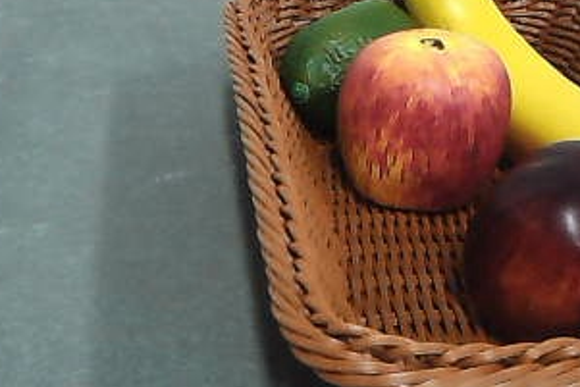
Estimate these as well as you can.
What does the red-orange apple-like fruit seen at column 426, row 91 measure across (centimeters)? 6.6 centimeters
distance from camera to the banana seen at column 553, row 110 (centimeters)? 36.1 centimeters
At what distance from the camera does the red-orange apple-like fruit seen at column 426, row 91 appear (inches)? 12.9 inches
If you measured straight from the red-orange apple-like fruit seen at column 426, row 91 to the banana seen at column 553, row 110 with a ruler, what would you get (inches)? 2.6 inches
